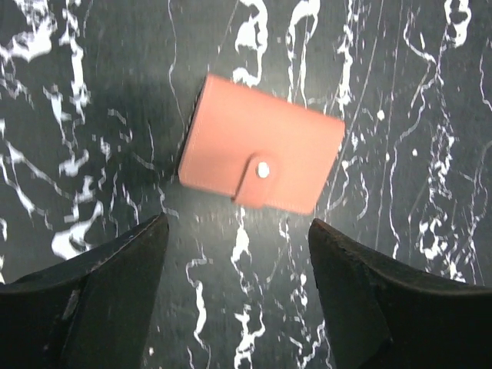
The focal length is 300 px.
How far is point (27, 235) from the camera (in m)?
0.210
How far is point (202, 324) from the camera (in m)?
0.255
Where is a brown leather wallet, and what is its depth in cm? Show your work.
Pixel: (260, 150)
Opposite edges: (191, 127), (327, 174)
Size in pixels = √((327 - 191)² + (174 - 127)²) = 144 px
True size ≈ 10.4 cm
Distance = focal length · true size / size in pixels = 300 · 10.4 / 144 = 21.7 cm
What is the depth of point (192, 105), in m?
0.212
